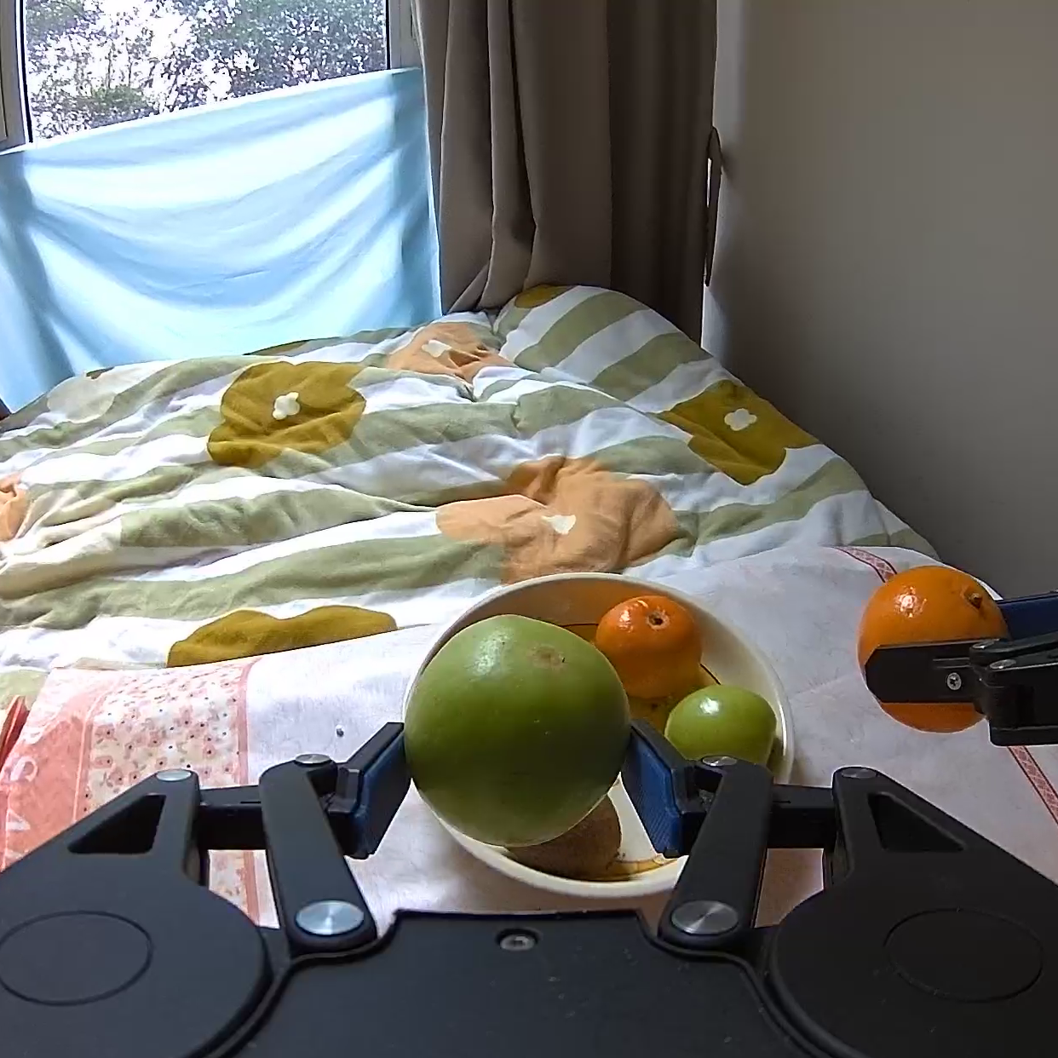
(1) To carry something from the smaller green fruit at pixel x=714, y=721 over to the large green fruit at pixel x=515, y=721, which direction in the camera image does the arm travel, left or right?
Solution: left
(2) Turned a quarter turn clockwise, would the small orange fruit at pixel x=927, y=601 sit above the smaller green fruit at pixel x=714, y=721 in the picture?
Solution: no
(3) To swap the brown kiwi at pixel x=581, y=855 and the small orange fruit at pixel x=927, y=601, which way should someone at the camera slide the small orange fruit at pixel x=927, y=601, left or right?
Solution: left
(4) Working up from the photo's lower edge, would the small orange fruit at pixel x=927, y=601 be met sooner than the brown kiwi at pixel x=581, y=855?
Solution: no
